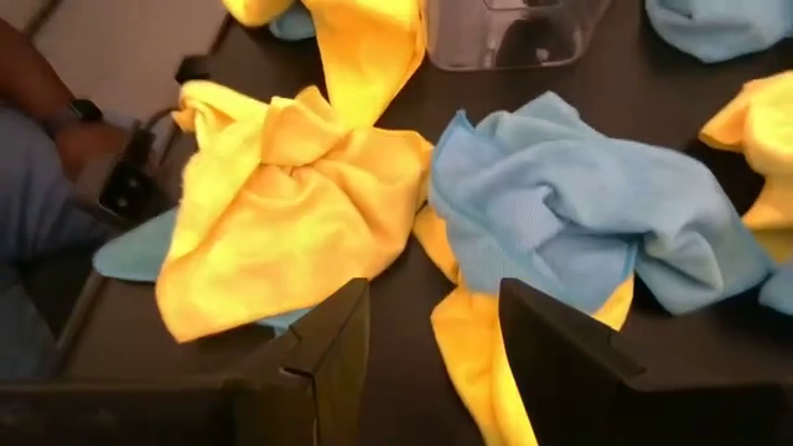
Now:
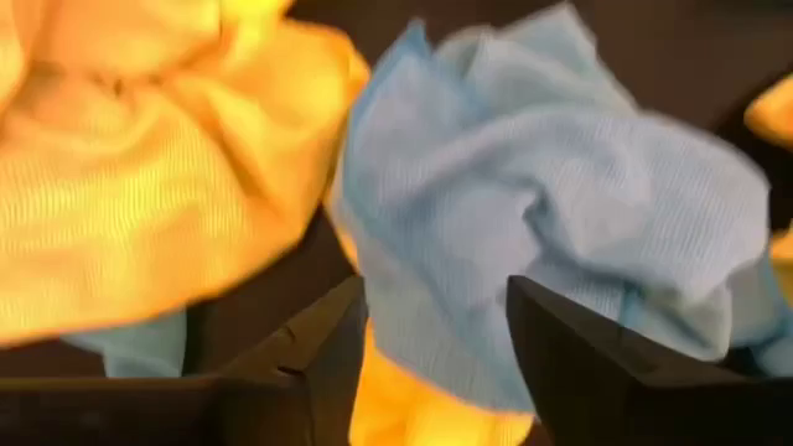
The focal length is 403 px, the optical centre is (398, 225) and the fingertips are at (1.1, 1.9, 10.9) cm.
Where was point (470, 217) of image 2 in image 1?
[509, 206]
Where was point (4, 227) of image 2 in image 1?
[235, 254]
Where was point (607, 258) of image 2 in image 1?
[609, 225]
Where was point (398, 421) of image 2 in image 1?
[488, 358]
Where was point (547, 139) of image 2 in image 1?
[549, 158]
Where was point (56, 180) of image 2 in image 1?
[262, 224]
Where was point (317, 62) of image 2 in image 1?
[400, 147]
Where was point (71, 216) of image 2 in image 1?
[270, 244]
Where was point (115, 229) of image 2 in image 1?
[294, 250]
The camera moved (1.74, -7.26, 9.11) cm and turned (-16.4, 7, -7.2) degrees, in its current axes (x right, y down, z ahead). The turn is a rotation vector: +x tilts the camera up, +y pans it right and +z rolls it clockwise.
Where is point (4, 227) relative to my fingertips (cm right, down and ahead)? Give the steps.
Match in image 1: (235, 254)
Lens distortion: small
Without the rotation = (235, 254) rotated by (16.4, -7, 7.2) degrees = (173, 109)
Disparity in x = 173 - 4 = 169 px
Pixels from centre = 173 - 398 = -225 px
Depth = (focal length × move right - pixels from centre × move ahead) / disparity = (403 × 1.74 - (-225) × 9.11) / 169 = (701.22 - (-2049.75)) / 169 = 2750.97 / 169 = 16.3 cm
Right of the camera ≈ -16.1 cm
Down from the camera ≈ 0.1 cm
Offset = (right, down, depth) - fingertips = (-16.1, 0.1, 16.3) - (1.1, 1.9, 10.9) = (-17.2, -1.8, 5.4) cm
Is that point where the fingertips would close? no
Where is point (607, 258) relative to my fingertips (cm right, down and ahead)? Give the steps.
Match in image 1: (609, 225)
Lens distortion: small
Without the rotation = (609, 225) rotated by (16.4, -7, 7.2) degrees = (561, 133)
Disparity in y = 133 - 258 = -125 px
Pixels from centre = 133 - 225 = -92 px
Depth = (focal length × move down - pixels from centre × move ahead) / disparity = (403 × (-7.26) - (-92) × 9.11) / (-125) = (-2925.78 - (-838.12)) / (-125) = -2087.66 / (-125) = 16.7 cm
Right of the camera = (x - centre x) × depth / focal length = (607 - 398) × 16.7 / 403 = 8.7 cm
Down from the camera = (y - centre y) × depth / focal length = (258 - 225) × 16.7 / 403 = 1.4 cm
Offset = (right, down, depth) - fingertips = (8.7, 1.4, 16.7) - (1.1, 1.9, 10.9) = (7.6, -0.5, 5.8) cm
Is that point where the fingertips would close? no
